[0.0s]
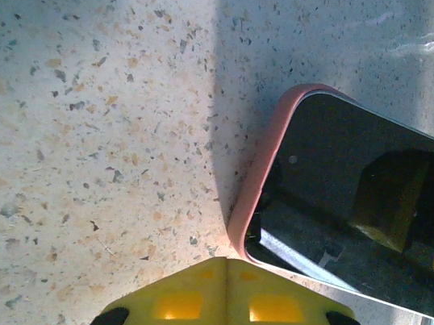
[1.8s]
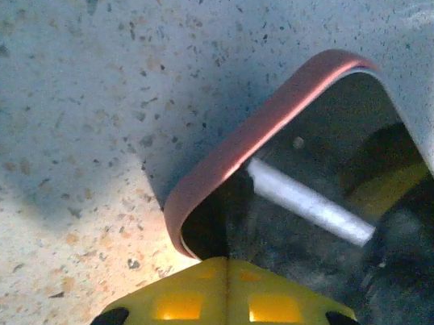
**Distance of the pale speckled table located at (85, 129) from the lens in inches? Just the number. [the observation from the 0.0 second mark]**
3.3

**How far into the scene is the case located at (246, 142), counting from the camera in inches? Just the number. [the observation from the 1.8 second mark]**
3.4

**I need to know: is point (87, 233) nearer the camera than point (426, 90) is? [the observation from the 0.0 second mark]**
Yes

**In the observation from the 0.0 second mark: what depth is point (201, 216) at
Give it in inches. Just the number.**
4.6

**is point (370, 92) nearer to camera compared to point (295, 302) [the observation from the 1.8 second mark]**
No

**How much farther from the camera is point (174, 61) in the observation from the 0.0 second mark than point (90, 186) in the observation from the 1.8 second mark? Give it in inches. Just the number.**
0.9

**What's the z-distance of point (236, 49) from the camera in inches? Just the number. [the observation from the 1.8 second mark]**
4.1

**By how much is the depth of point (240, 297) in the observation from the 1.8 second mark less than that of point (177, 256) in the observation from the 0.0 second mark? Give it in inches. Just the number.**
1.7

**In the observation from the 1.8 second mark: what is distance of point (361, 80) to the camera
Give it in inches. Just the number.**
3.5

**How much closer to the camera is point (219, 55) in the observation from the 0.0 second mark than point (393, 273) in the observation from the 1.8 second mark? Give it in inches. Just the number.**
1.0

